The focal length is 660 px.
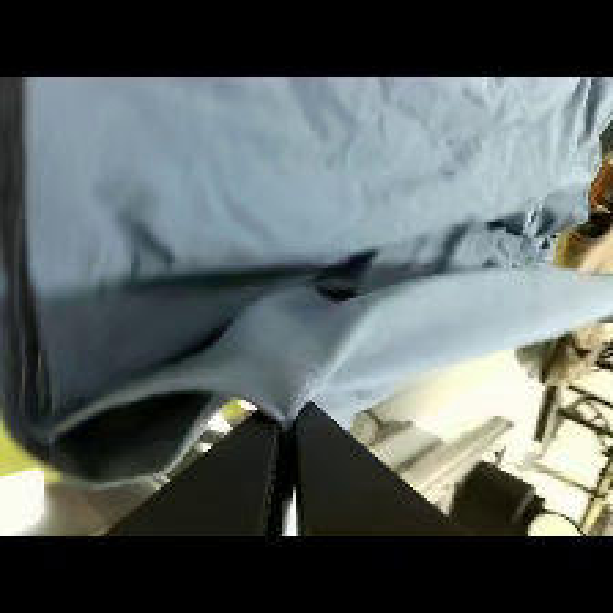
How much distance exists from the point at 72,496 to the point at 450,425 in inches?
19.68

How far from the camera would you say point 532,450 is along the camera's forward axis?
3.821 feet

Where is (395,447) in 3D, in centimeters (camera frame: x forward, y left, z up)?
(62.9, -10.5, -12.5)

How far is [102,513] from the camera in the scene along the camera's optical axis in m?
0.345

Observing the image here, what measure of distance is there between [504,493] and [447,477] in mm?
73

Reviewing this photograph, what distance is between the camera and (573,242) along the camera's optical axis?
2.630ft

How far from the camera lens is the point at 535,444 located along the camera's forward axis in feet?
3.828

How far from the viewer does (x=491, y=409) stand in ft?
2.787

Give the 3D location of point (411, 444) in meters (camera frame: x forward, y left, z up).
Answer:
(0.654, -0.125, -0.127)

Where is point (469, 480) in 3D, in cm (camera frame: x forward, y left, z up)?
(77.9, -21.8, -19.4)

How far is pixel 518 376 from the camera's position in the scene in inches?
35.00

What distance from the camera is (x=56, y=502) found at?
31.9 centimetres

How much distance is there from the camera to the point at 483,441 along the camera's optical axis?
850mm

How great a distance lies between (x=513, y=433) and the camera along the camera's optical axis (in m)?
0.948
